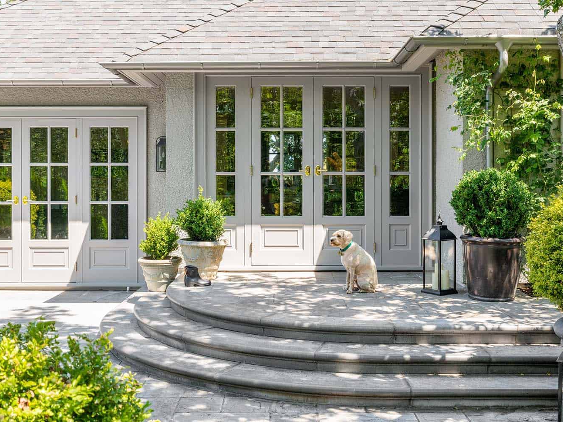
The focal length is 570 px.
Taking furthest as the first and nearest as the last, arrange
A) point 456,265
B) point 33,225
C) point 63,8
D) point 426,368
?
point 63,8 → point 33,225 → point 456,265 → point 426,368

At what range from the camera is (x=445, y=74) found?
23.3ft

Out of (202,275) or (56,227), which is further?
(56,227)

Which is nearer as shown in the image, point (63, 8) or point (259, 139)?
point (259, 139)

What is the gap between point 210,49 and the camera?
743 cm

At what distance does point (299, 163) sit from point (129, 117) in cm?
279

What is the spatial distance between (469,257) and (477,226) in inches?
13.0

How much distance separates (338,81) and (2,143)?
17.0ft

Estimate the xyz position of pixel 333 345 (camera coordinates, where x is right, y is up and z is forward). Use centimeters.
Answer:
(44, -113, 482)

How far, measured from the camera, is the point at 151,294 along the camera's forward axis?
7.01 metres

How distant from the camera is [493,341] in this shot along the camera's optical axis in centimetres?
480

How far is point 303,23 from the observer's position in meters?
8.26

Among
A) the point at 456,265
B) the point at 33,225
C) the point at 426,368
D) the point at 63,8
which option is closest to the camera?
the point at 426,368

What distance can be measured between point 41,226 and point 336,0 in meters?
5.77

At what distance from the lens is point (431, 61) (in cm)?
758

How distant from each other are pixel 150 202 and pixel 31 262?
6.70 feet

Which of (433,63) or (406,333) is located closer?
(406,333)

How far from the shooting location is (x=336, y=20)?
8.38 metres

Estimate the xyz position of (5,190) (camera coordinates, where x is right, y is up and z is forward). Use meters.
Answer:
(-4.19, 0.31, 8.73)

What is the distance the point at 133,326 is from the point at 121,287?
2.81m

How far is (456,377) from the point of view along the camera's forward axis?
4.45 meters

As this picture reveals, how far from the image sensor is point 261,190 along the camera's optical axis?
7.83 meters

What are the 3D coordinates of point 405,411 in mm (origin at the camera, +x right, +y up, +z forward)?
(898, -1451, 4136)
